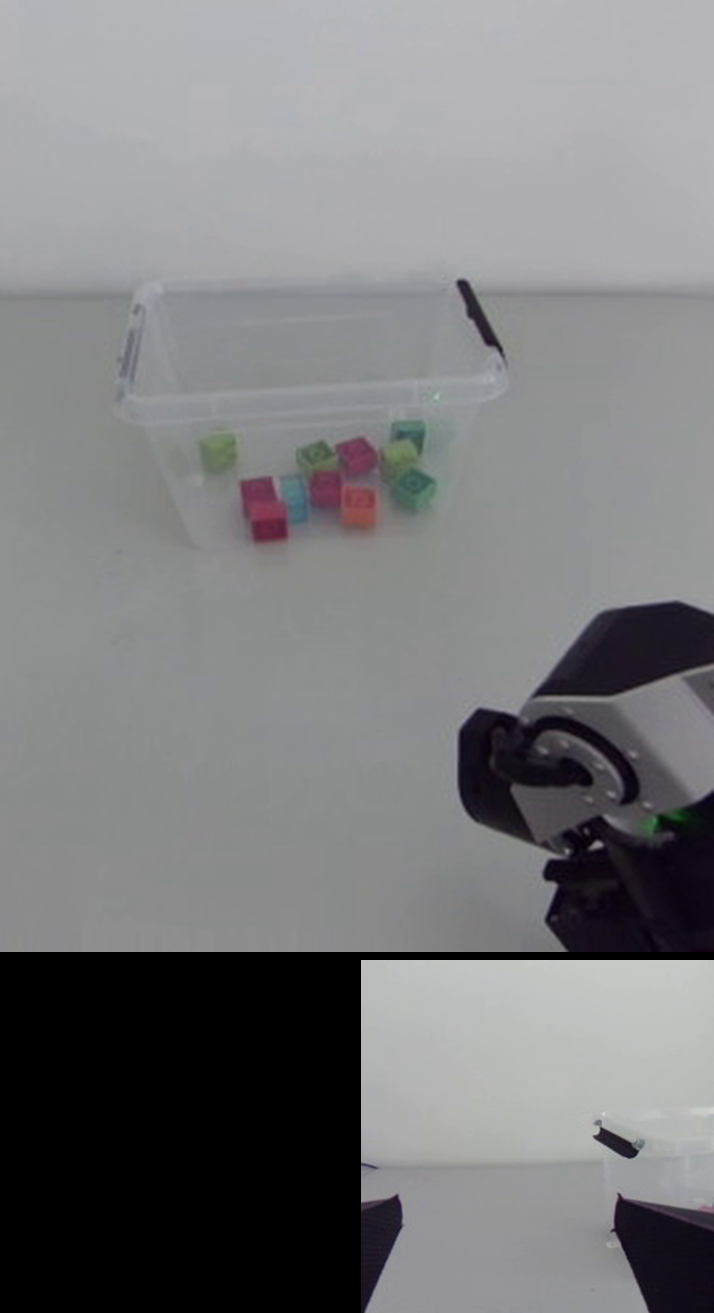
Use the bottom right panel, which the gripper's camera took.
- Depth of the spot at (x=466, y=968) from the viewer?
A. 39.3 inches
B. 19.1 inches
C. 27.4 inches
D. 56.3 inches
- C
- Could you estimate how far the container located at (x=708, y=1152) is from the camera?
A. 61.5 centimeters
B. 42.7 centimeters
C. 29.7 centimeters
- C
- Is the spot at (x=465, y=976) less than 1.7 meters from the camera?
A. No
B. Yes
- B
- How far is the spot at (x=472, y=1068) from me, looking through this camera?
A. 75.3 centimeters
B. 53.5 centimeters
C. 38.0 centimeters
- A
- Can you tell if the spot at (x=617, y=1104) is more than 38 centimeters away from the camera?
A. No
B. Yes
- B
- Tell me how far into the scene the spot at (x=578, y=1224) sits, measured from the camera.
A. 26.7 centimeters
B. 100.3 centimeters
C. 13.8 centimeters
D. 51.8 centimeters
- D
